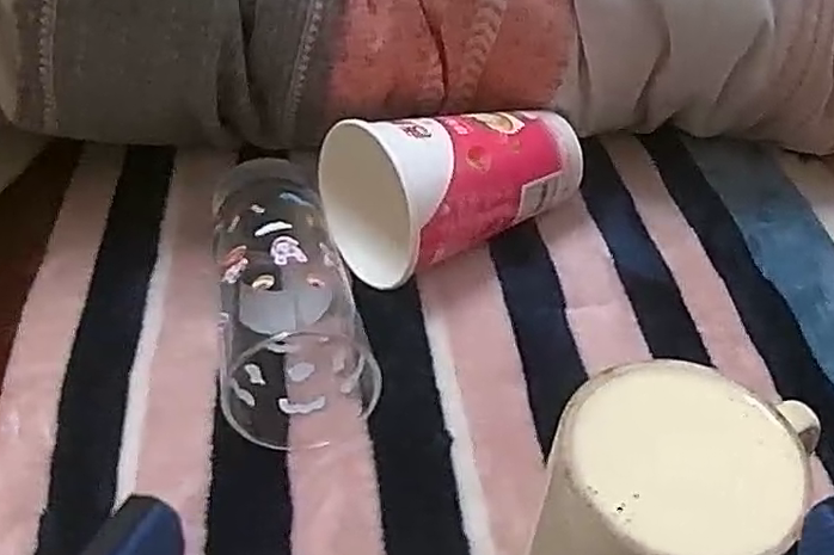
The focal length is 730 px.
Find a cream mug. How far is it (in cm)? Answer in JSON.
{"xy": [678, 494], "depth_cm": 19.4}
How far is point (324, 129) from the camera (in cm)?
38.4
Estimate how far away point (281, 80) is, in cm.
35.2
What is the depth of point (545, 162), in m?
0.37
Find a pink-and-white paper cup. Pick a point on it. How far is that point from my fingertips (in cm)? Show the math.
Where the fingertips would meet: at (492, 476), depth: about 13.1 cm
Pink-and-white paper cup: at (412, 193), depth: about 31.1 cm
Forward = object depth - fingertip depth = 31.1 - 13.1 = 18.0 cm
Right of the fingertips: about -3.4 cm
Down from the fingertips: about -7.4 cm
Straight-line distance = sqrt(forward^2 + right^2 + down^2) = sqrt(18.0^2 + (-3.4)^2 + (-7.4)^2) = 19.8 cm
